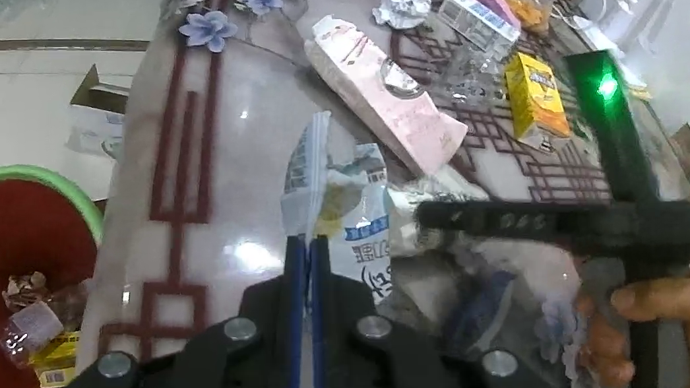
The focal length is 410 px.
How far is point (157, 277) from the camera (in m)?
0.234
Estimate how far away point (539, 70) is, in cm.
44.8
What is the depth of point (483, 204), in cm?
19.2
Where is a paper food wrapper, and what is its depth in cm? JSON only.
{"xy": [423, 138], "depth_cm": 31.8}
